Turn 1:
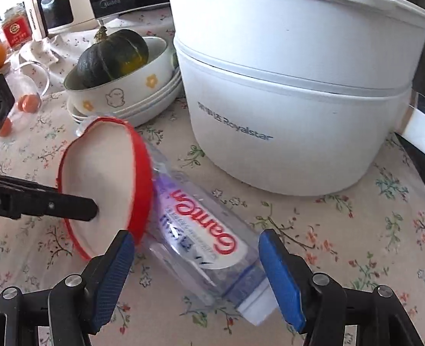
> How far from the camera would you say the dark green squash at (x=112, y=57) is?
23.0 cm
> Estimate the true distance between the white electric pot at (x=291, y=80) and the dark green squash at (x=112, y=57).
21.3 cm
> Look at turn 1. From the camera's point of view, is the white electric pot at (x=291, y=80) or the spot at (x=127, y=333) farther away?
The spot at (x=127, y=333)
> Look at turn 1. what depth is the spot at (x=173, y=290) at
16.1 cm
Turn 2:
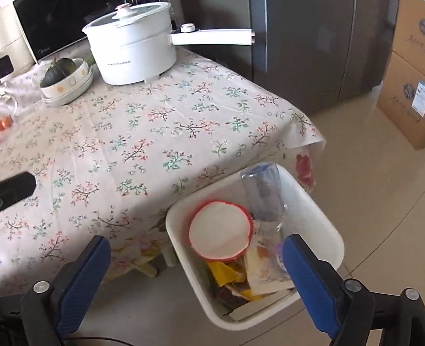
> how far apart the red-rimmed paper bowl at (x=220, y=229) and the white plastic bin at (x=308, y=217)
15.2 cm
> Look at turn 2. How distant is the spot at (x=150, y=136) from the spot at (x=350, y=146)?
73.0 cm
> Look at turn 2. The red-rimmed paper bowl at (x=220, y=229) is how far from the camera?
40.3 cm
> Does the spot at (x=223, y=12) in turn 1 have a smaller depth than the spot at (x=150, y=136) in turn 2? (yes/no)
Yes
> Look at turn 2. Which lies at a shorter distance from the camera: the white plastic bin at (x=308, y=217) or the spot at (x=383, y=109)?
The white plastic bin at (x=308, y=217)
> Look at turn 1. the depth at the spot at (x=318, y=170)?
16.6 cm
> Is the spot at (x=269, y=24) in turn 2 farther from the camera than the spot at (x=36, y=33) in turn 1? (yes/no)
Yes
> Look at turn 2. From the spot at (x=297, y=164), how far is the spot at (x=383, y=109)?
81.7 cm
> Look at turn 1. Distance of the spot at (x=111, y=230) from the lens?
15.8 cm
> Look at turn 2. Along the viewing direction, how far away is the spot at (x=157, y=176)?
34.7 cm
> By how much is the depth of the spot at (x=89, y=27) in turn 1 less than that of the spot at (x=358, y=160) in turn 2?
33.4 cm
